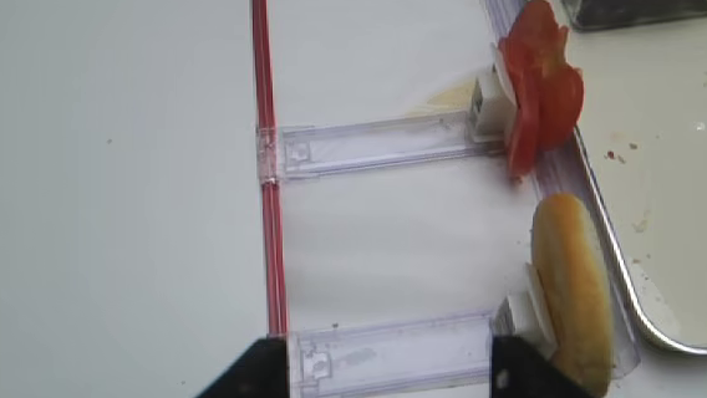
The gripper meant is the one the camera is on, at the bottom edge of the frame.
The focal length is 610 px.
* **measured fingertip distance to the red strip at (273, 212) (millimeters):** 258
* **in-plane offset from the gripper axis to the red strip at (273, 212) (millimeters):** left: 67 and down: 48
